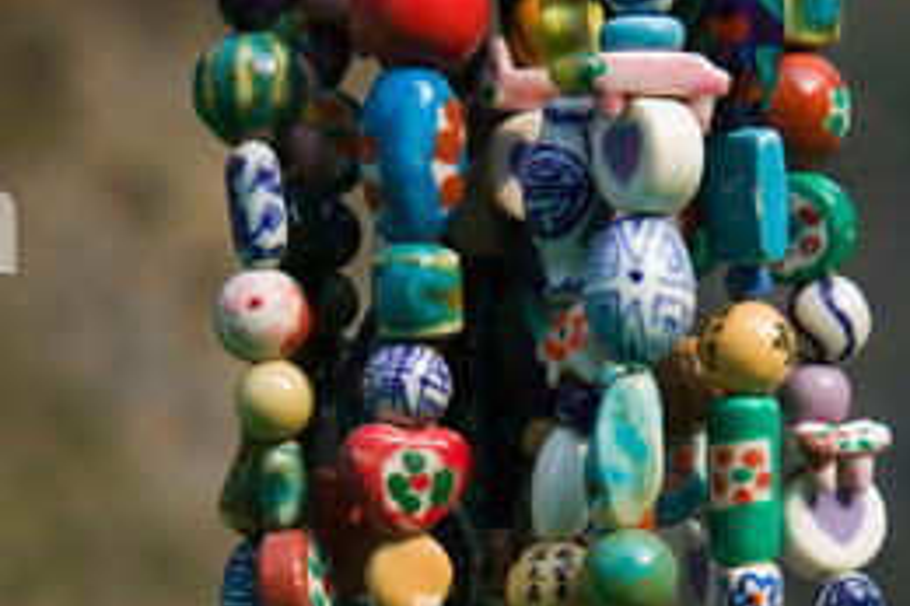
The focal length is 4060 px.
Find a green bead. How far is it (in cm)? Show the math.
Location: (743, 481)
Endpoints: (743, 401), (743, 562)
Apparent size = 562 − 401 = 161 px
Real size ≈ 1.8 cm
Depth = focal length × real size / apparent size = 4060 × 1.8 / 161 = 45.4 cm
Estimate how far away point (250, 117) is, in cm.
46.6
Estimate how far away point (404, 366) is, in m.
0.457
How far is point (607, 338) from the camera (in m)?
0.441
